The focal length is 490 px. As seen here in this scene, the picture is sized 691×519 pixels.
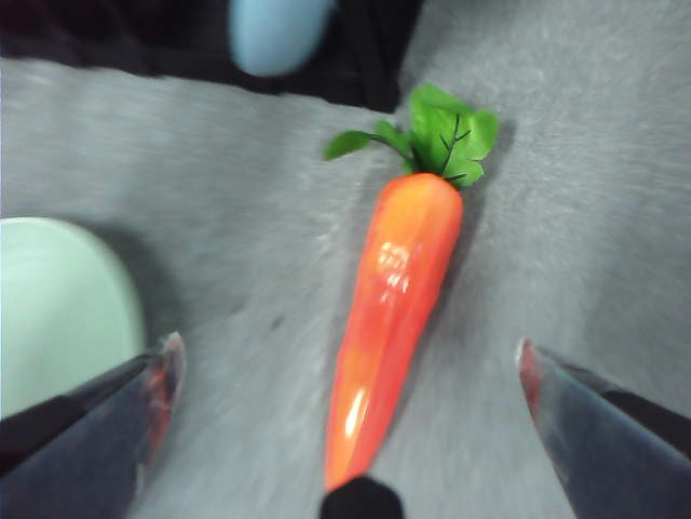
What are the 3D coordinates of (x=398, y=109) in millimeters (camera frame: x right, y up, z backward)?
(25, 83, -273)

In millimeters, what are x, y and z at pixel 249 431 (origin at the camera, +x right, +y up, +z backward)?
(-49, -82, -231)

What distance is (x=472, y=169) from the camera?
0.23m

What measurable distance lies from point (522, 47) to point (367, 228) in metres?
0.13

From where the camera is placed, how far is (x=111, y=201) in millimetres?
297

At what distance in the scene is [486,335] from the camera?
220 millimetres

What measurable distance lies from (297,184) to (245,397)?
0.12 m

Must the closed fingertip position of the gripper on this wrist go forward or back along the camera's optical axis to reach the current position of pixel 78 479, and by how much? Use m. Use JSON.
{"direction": "back", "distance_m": 0.046}

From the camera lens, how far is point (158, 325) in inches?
10.27

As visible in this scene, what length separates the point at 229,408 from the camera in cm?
23.7

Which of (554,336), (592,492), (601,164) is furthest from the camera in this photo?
(601,164)

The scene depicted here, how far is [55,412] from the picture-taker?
0.09 metres

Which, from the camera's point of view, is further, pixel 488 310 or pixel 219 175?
pixel 219 175

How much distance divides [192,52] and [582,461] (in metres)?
0.29

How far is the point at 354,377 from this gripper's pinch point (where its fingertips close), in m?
0.07

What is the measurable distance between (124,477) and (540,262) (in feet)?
0.61

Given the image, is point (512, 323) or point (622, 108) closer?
point (512, 323)

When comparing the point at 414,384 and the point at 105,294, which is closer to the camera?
the point at 414,384

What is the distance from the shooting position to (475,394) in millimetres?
213

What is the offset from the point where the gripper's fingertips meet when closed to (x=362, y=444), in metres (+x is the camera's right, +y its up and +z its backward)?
(0.003, -0.052, -0.069)

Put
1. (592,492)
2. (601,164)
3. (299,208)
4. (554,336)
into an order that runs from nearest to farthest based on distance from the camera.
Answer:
(592,492)
(554,336)
(601,164)
(299,208)

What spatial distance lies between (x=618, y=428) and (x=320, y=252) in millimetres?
178

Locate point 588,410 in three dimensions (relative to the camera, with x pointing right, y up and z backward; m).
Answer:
(0.049, -0.032, -0.102)

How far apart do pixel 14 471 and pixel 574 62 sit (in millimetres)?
281

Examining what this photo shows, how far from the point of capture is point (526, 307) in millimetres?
220

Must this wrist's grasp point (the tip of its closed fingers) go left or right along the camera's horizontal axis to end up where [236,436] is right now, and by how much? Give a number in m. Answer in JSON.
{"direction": "left", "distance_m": 0.055}

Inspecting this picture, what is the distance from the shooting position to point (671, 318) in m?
0.20
